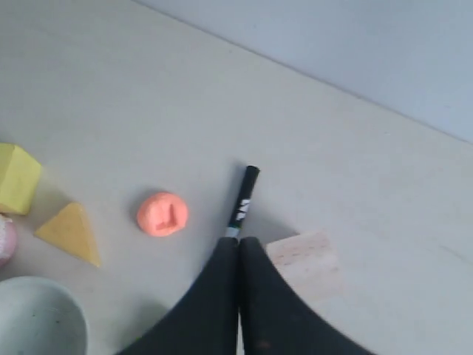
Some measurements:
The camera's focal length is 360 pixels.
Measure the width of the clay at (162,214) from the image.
57 mm
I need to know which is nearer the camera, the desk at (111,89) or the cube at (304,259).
The cube
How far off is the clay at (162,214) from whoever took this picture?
400 mm
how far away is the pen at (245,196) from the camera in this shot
410 mm
